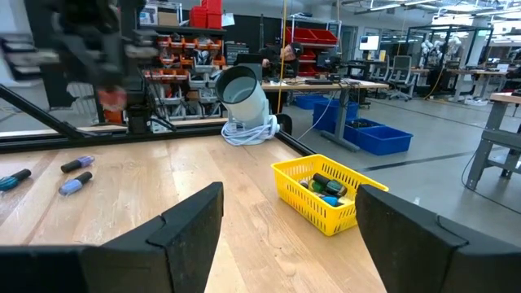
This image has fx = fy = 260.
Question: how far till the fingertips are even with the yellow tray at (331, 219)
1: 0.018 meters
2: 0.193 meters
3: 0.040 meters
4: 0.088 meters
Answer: 2: 0.193 meters

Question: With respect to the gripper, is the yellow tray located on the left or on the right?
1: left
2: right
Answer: 2: right

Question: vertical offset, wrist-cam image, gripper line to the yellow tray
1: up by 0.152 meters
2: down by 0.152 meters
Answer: 2: down by 0.152 meters

